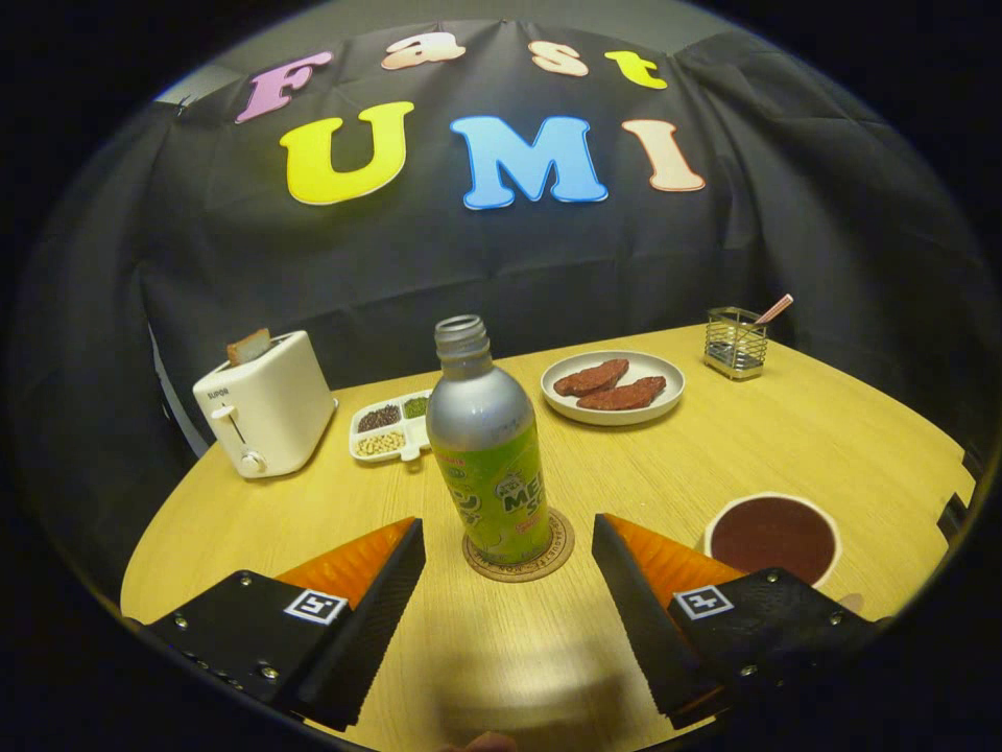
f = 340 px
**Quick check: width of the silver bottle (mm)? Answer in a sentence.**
The silver bottle measures 54 millimetres across.

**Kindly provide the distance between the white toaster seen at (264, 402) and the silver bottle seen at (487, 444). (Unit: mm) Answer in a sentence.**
Taking depth into account, the white toaster and the silver bottle are 309 millimetres apart.

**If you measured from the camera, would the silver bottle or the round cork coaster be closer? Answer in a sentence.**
Of the silver bottle and the round cork coaster, the lower depth value goes to the silver bottle.

